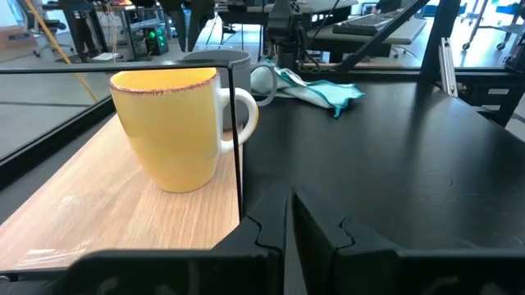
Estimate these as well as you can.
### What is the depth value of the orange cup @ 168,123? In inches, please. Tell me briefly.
Depth: 7.8 inches.

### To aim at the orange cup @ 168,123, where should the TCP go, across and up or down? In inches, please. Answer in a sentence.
Correction is 3.2 inches to the left and 0.3 inches up.

